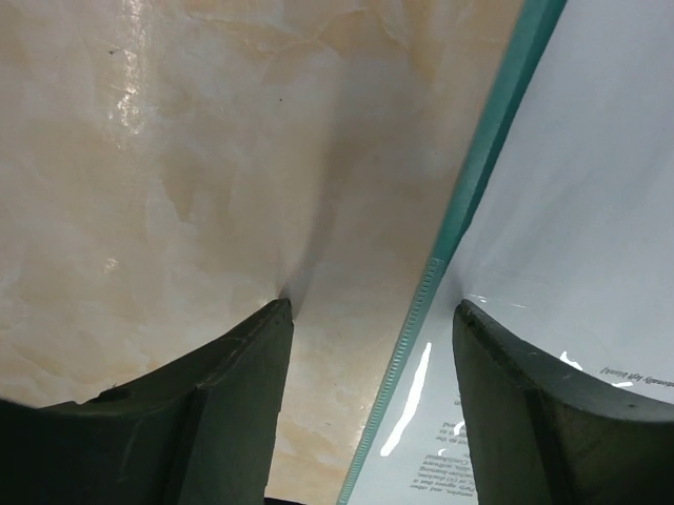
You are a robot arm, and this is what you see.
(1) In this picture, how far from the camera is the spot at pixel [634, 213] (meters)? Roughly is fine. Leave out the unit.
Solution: 0.13
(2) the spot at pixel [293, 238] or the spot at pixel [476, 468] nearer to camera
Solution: spot at pixel [476, 468]
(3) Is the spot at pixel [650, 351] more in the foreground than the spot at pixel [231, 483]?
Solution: No
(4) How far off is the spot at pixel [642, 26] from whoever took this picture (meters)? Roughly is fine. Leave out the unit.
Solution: 0.10
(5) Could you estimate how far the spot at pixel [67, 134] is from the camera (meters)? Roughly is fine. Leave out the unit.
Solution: 0.12
